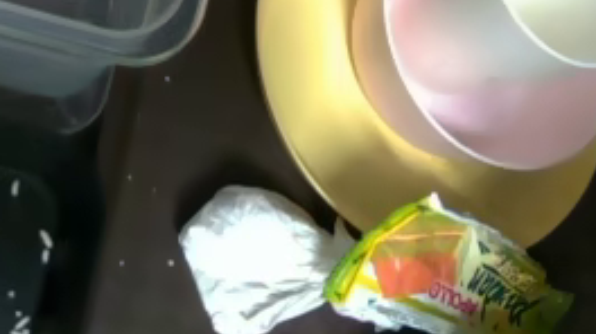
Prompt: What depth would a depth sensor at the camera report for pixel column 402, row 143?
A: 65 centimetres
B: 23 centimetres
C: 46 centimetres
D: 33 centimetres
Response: D

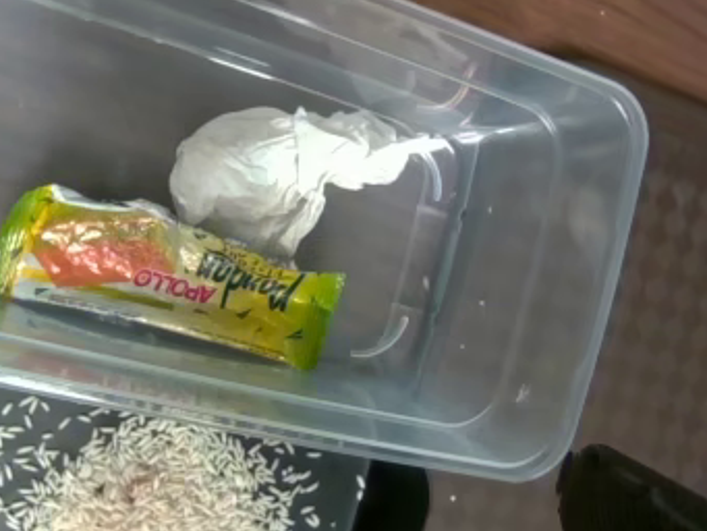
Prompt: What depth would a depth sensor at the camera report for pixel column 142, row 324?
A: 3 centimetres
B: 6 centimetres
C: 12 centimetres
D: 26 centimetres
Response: D

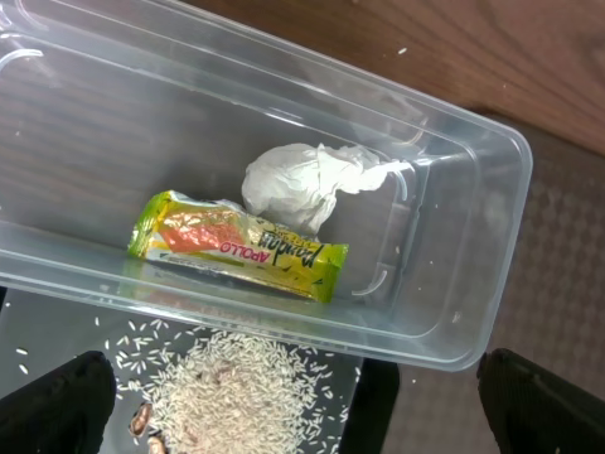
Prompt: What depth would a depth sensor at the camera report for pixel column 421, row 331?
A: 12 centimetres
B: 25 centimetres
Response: B

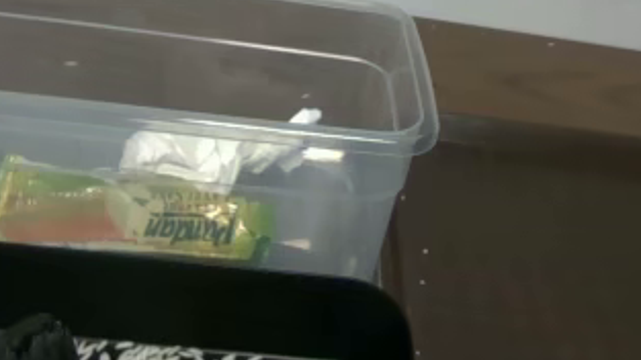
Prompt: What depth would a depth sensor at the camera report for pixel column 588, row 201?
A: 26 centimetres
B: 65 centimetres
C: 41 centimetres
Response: C

